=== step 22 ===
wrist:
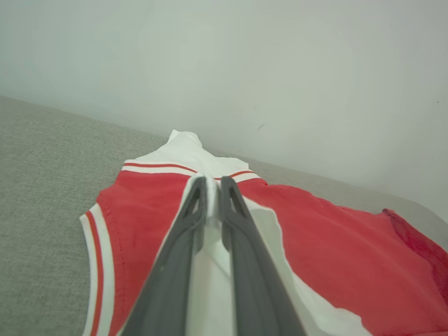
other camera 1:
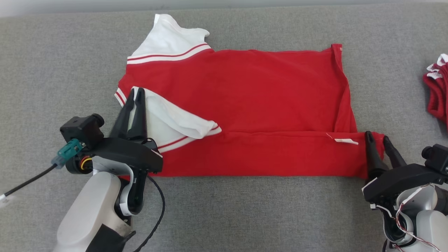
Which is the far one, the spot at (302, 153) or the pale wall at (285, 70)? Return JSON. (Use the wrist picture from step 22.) {"estimate": "spot at (302, 153)"}
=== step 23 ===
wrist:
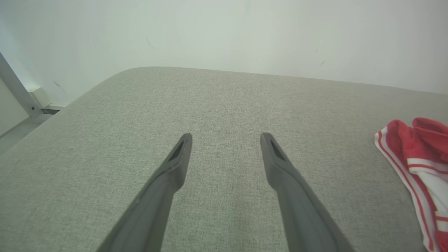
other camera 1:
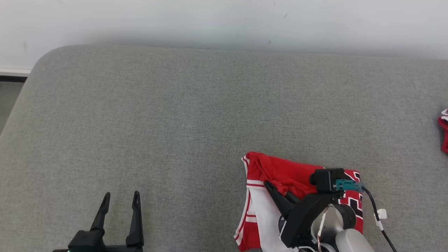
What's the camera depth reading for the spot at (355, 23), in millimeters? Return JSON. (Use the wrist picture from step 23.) {"estimate_mm": 481}
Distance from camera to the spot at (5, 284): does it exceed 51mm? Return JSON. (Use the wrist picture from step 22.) {"estimate": true}
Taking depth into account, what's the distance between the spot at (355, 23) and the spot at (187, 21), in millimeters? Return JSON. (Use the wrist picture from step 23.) {"estimate_mm": 504}
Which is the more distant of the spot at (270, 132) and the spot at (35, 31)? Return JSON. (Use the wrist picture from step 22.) {"estimate": "spot at (270, 132)"}
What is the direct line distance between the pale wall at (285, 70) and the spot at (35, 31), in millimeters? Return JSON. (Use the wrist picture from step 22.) {"estimate_mm": 430}
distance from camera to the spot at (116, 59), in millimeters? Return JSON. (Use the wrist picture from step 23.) {"estimate_mm": 617}
